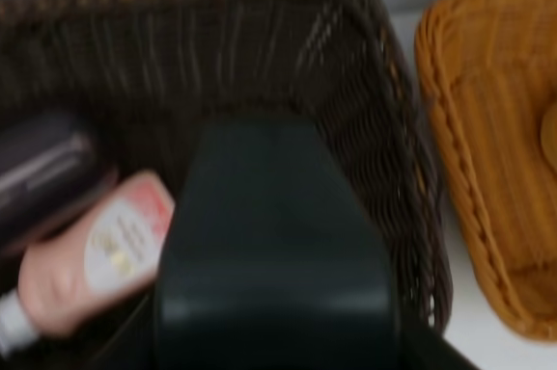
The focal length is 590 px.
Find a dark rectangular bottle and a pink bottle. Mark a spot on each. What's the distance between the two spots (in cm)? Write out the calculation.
Dark rectangular bottle: at (11, 185), depth ≈ 29.9 cm
Pink bottle: at (89, 262), depth ≈ 31.5 cm
Offset across the image ≈ 5.5 cm
Depth offset = 31.5 − 29.9 = 1.6 cm
Straight-line distance = √(offset across the image² + depth offset²) = √(5.5² + 1.6²) = 5.7 cm
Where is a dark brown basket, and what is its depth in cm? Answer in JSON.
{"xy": [368, 121], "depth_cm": 31.8}
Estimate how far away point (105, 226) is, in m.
0.322
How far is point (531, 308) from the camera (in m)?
0.315
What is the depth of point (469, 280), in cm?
38.3
